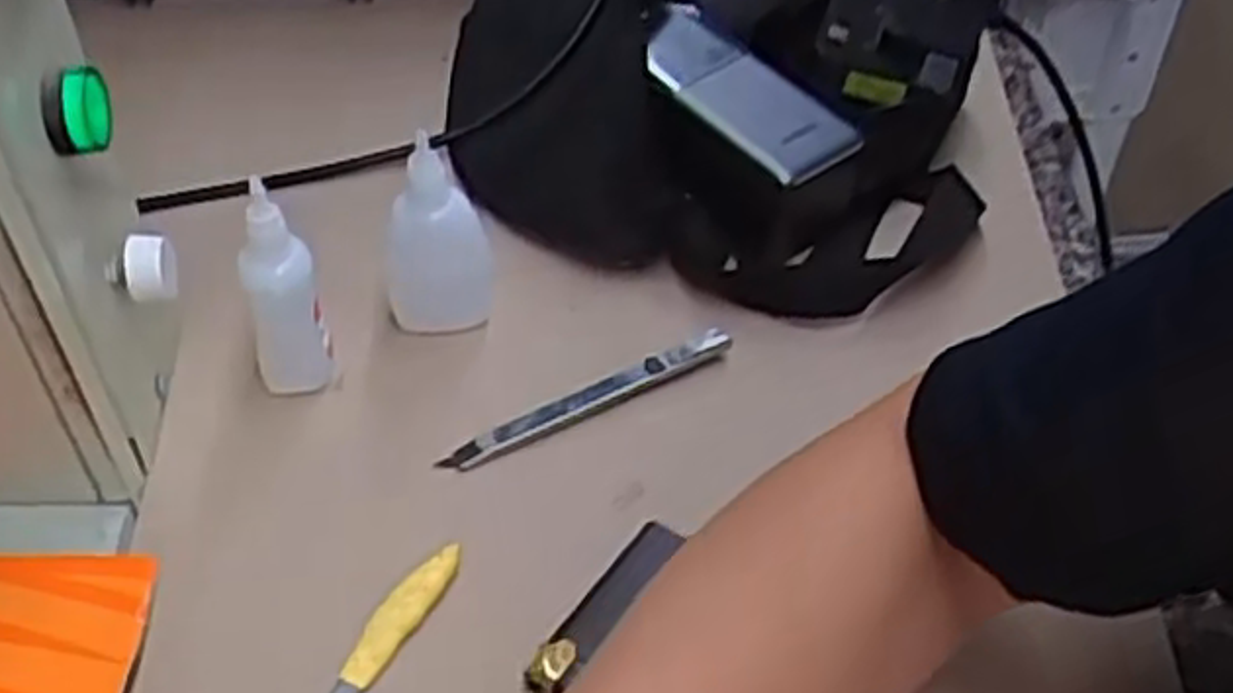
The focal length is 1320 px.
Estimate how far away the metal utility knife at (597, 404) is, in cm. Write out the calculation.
Opposite edges: (435, 468), (730, 338)
Physical size parallel to the image plane ≈ 13.1 cm
Size in the image = √((730 - 435)² + (468 - 338)²) = 322 px
Depth = focal length · physical size / size in the image = 1320 · 13.1 / 322 = 53.7 cm
